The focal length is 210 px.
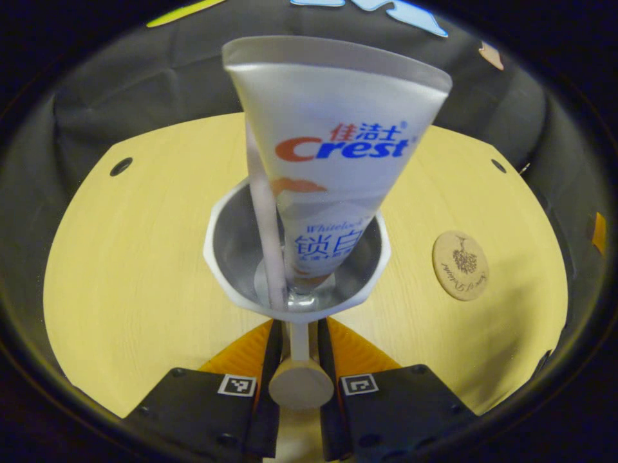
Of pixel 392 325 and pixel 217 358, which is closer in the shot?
pixel 217 358

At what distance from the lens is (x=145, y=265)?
0.176 metres

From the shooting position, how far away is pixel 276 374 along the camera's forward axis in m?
0.071

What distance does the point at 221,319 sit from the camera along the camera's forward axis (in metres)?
0.155

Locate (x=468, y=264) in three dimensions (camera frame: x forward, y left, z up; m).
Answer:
(0.195, -0.200, -0.044)

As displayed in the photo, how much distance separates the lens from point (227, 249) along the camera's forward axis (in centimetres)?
9.1

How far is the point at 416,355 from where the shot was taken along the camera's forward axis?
142 millimetres

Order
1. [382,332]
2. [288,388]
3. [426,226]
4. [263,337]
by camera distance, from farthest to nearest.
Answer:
[426,226] > [382,332] > [263,337] > [288,388]

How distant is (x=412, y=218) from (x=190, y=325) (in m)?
0.273

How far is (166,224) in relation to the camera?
8.06 inches

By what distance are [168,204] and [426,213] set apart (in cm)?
33.3

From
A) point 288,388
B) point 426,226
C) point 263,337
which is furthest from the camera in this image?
point 426,226

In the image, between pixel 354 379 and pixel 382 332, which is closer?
pixel 354 379

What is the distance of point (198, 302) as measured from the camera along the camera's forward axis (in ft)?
0.529

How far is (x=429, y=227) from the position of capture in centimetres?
22.3

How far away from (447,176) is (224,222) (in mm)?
351

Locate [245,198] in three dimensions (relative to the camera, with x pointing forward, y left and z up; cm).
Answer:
(9.2, 2.9, 1.8)

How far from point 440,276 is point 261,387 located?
206 mm

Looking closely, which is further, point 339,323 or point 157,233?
point 157,233

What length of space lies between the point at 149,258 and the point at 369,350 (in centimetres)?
23.5

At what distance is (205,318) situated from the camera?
15.3 cm

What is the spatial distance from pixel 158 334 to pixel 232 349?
0.394ft

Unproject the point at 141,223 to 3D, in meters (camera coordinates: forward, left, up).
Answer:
(0.203, 0.217, 0.014)
